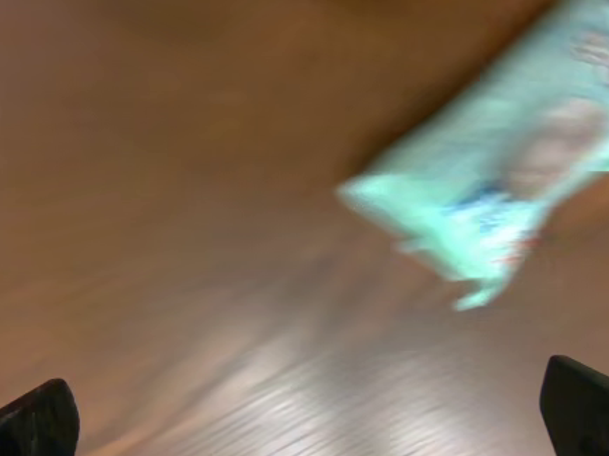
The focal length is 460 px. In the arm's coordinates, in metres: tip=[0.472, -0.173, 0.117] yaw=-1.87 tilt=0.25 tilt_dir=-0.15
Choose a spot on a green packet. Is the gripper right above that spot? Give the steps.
Green packet: pixel (591, 104)
Where the gripper would land: (307, 268)
Error right in the picture: about 0.116 m
Error up in the picture: about 0.074 m
Picture right, in the arm's axes = (cos(yaw), sin(yaw)) = (cos(-1.87), sin(-1.87)) = (-0.295, -0.956)
Picture up, in the arm's axes = (-sin(yaw), cos(yaw)) = (0.956, -0.295)
Move = error right * picture right + error up * picture up = 0.116 * (-0.295, -0.956) + 0.074 * (0.956, -0.295) = (0.037, -0.133) m
New position = tip + move = (0.472, -0.173) + (0.037, -0.133) = (0.509, -0.306) m
Length of the move = sqrt(0.037^2 + (-0.133)^2) = 0.138 m
Lined up (within 0.02 m)? 0.138 >= 0.02, so no
